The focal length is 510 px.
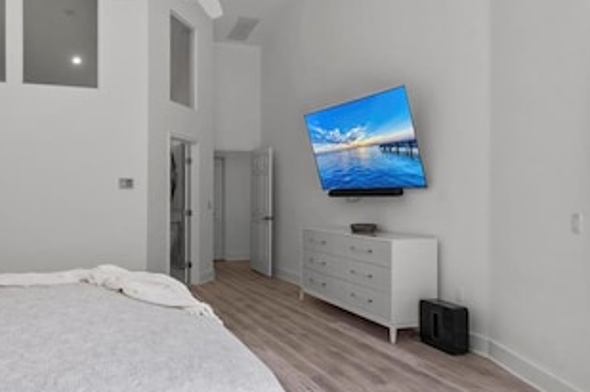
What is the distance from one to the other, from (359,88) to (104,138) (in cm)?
263

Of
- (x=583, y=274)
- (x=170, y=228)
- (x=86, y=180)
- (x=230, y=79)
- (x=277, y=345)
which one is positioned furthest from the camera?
(x=230, y=79)

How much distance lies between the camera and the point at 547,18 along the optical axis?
3.50 meters

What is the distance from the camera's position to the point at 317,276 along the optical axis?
5386mm

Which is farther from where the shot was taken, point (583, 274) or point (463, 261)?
point (463, 261)

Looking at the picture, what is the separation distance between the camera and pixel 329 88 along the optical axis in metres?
5.89

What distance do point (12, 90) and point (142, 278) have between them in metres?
2.95

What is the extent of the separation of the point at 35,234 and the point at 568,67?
14.4 feet

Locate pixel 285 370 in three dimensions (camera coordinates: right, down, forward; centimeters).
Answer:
(-10, 116, 350)

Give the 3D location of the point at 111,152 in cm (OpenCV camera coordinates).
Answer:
(-186, -44, 491)

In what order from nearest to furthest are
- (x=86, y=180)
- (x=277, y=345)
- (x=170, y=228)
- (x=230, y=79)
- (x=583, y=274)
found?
(x=583, y=274), (x=277, y=345), (x=86, y=180), (x=170, y=228), (x=230, y=79)

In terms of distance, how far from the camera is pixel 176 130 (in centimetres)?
587

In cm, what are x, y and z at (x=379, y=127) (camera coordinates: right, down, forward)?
(70, -62, 476)

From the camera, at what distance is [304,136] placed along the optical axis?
652 centimetres

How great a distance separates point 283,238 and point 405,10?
3385mm

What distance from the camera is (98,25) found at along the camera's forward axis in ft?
16.0

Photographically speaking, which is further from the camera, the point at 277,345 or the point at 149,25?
the point at 149,25

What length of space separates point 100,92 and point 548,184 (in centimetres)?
386

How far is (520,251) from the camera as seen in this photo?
377cm

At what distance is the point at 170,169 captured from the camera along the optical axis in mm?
5697

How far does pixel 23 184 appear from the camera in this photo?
4.52 metres

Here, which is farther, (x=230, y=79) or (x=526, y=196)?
(x=230, y=79)

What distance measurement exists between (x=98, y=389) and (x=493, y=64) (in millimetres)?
3603
